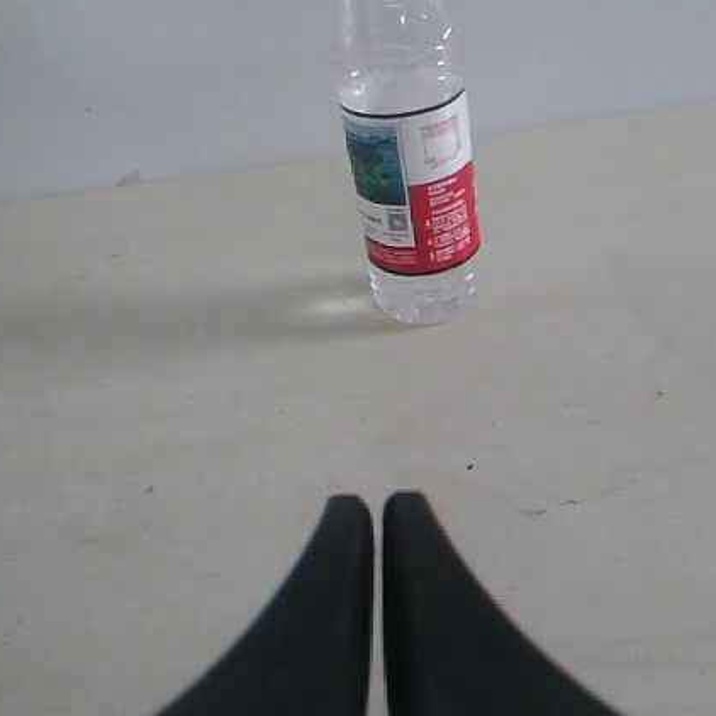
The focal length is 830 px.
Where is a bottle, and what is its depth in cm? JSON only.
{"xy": [396, 75], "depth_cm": 39.2}
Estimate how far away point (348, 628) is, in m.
0.081
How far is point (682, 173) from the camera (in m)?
0.568
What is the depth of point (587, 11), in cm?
60.5
